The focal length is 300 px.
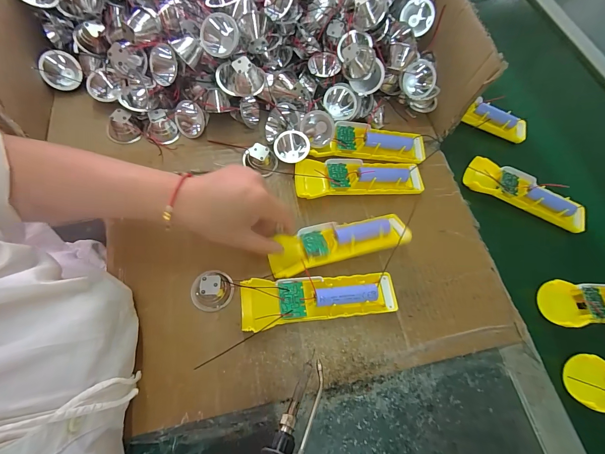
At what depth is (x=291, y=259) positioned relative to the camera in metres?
0.309

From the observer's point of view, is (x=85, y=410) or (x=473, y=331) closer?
(x=85, y=410)

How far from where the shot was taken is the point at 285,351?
0.983 ft

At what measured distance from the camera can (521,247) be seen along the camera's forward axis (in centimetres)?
42.5

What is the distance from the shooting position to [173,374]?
0.283 m

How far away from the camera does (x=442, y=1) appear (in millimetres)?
368

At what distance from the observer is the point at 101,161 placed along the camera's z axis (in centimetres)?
26.1

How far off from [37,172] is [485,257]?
44.7 cm

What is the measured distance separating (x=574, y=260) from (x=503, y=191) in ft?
0.438

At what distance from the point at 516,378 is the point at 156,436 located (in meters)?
0.349

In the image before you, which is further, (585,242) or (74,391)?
(585,242)

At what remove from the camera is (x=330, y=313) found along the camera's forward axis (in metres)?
0.299

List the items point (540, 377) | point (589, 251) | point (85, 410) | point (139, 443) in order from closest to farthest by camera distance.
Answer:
point (85, 410) < point (139, 443) < point (540, 377) < point (589, 251)

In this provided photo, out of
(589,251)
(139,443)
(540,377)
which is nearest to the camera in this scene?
(139,443)

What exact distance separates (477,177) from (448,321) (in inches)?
7.34

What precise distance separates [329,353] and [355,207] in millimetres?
171

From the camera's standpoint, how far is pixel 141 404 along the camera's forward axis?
27.0cm

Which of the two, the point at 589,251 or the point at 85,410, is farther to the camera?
the point at 589,251

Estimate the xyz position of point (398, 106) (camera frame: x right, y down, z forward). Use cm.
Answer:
(13.9, -17.5, 43.1)

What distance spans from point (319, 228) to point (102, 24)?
34.0 cm

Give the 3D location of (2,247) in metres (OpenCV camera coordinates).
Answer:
(-0.202, 0.014, 0.200)

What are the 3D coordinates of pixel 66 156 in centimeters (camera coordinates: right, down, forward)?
(-20.1, -6.0, 25.2)

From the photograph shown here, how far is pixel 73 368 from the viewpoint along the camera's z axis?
0.196m
